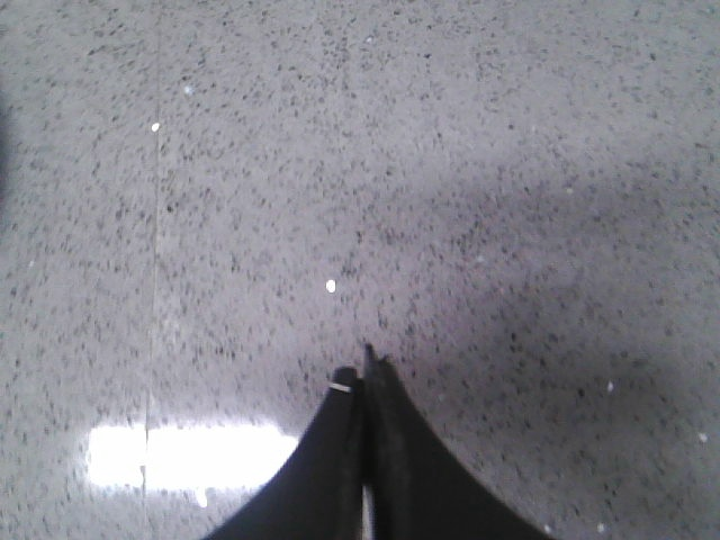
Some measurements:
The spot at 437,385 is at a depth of 8.8in.
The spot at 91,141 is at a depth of 9.8in.
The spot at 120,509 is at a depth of 8.7in.
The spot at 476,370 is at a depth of 8.8in.
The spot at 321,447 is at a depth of 3.2in.
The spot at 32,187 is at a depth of 9.7in.
